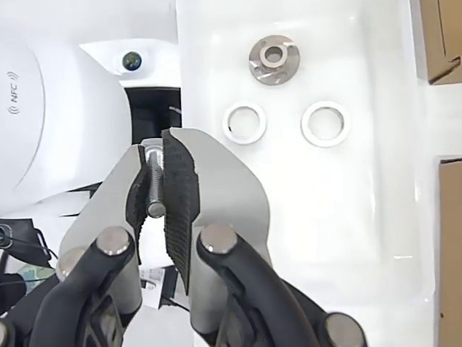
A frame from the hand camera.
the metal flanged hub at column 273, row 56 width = 5.6 cm
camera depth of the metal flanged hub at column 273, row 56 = 39.3 cm
